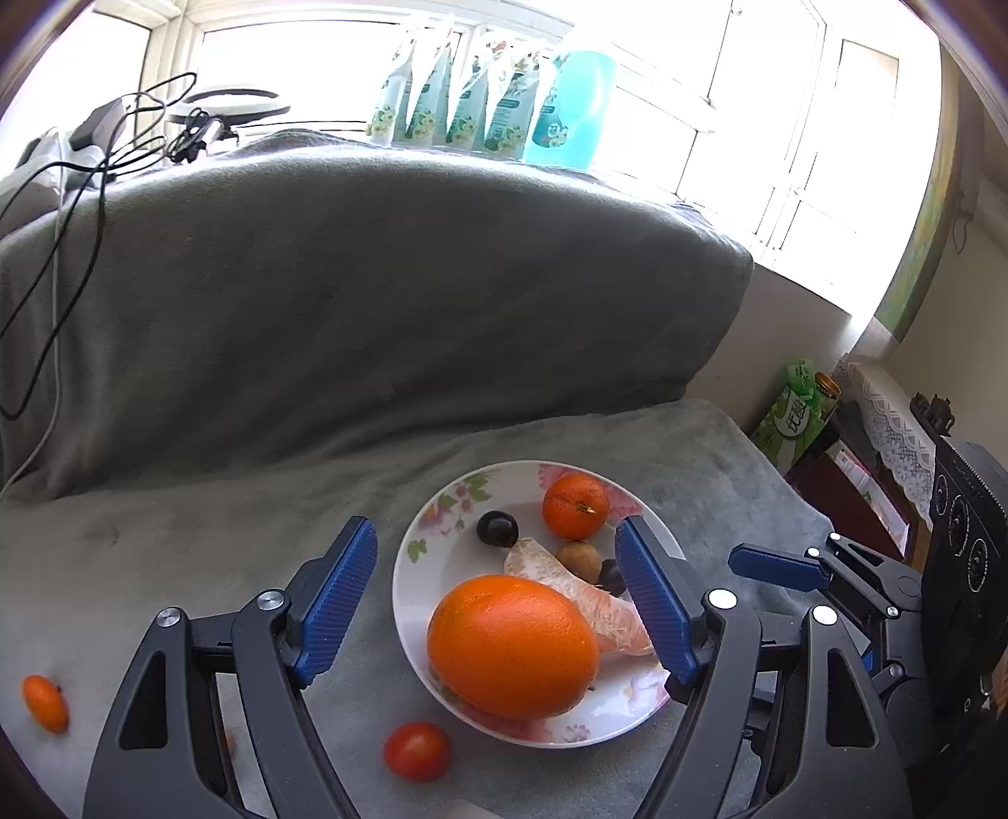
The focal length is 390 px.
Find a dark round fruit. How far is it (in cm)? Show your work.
Pixel: (498, 530)
Endpoints: (477, 524), (518, 532)
Span in the image = √((518 - 477)² + (532 - 524)²) = 42 px
True span ≈ 2.5 cm
Distance = focal length × true span / span in the image = 390 × 2.5 / 42 = 23.2 cm
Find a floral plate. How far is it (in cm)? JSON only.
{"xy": [442, 552], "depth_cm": 20.5}
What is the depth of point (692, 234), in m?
0.28
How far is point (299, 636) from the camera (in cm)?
6.4
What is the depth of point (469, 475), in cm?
23.4
